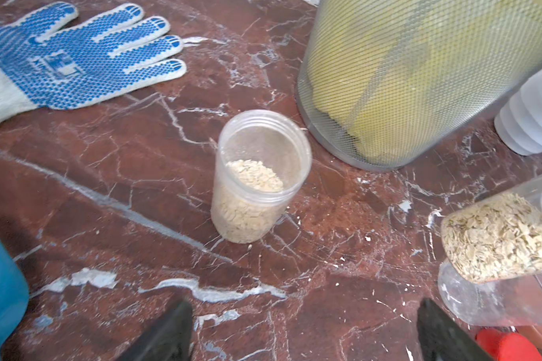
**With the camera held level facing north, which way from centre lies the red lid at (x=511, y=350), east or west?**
east

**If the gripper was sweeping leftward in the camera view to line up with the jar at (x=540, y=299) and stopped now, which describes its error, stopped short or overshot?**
overshot

